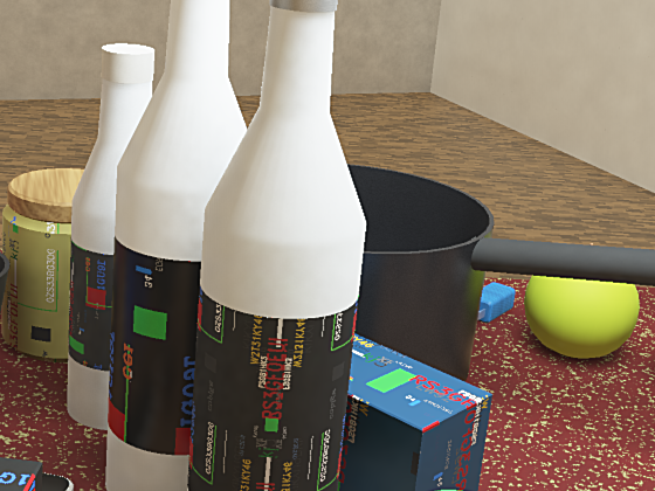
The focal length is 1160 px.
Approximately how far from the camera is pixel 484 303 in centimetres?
91.8

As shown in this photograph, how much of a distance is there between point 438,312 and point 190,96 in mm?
258

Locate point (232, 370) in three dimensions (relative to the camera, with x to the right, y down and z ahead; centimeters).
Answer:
(-4.4, 5.7, 53.3)

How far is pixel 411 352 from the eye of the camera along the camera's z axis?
29.50 inches

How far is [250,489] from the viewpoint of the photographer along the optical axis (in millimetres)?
549

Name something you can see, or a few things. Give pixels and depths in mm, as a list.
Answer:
- plug [495, 302]: 922 mm
- bottle [277, 303]: 517 mm

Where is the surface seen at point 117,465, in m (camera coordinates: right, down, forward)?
(-0.114, 0.120, 0.629)

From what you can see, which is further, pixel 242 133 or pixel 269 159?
pixel 242 133

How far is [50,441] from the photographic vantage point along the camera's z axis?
69.0 cm

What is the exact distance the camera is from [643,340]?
92.1cm

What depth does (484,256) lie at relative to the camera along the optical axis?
0.75m

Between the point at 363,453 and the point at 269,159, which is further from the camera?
the point at 363,453

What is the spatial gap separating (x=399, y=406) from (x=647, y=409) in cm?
27.1

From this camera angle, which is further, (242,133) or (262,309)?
(242,133)

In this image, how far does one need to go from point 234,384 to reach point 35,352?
290 mm

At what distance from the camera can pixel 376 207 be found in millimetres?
905

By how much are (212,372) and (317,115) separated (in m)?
0.13

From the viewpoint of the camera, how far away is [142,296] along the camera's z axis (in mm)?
586
